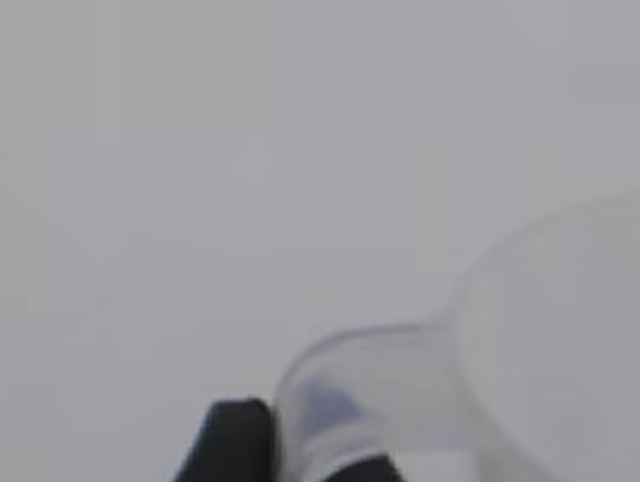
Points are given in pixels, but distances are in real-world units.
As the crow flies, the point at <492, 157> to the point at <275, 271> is 11.7 cm.
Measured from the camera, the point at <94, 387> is 49.8 cm away.
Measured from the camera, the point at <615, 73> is 58.3 cm away.
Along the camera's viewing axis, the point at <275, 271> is 52.6 cm out.
